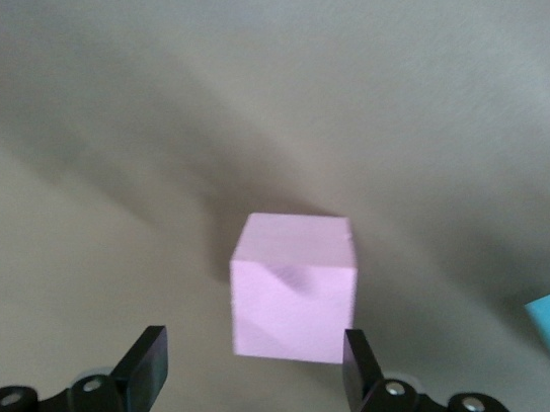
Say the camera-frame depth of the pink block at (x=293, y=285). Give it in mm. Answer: Approximately 191 millimetres.
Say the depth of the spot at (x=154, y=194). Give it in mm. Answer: Approximately 248 millimetres.
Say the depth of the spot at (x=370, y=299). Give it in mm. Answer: Approximately 260 millimetres.
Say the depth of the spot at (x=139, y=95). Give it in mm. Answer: Approximately 225 millimetres.
